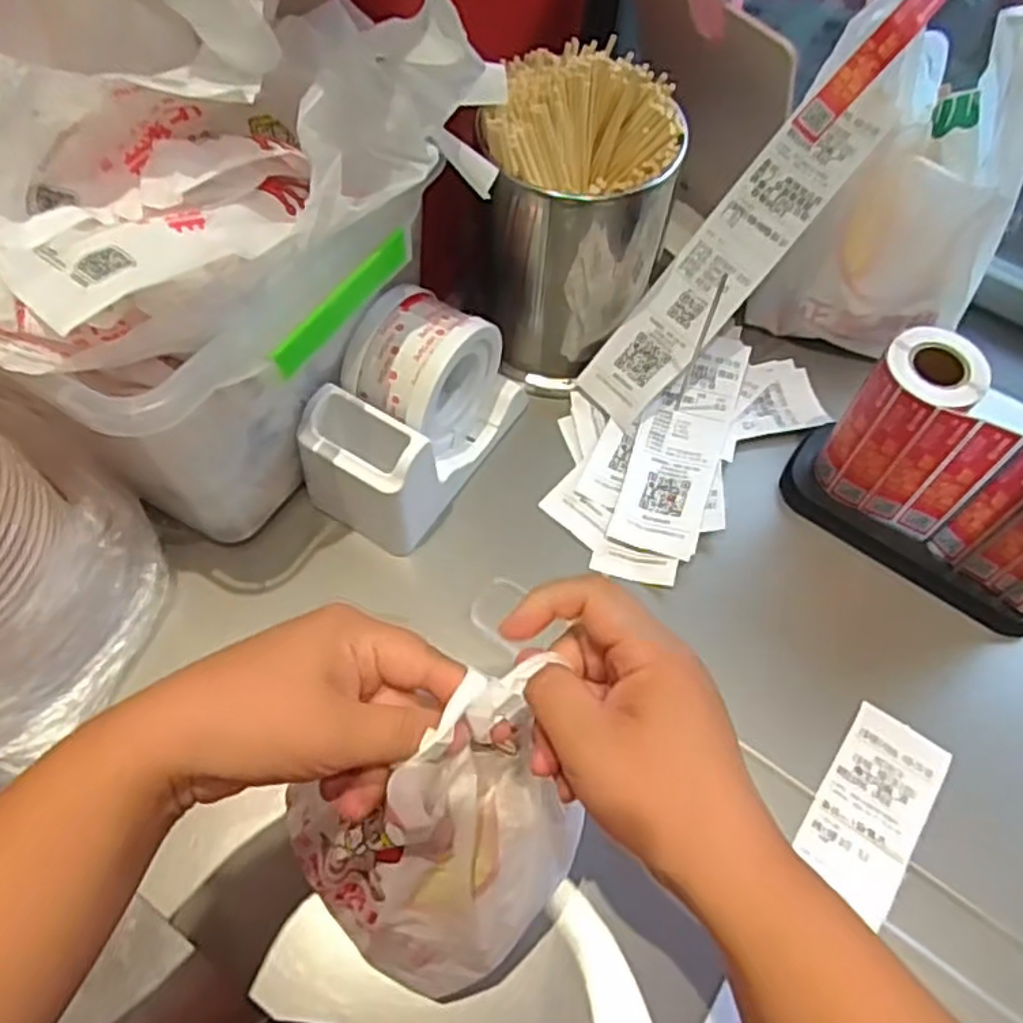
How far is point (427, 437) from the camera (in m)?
0.462
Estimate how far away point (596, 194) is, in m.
0.468
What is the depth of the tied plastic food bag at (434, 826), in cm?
33.4
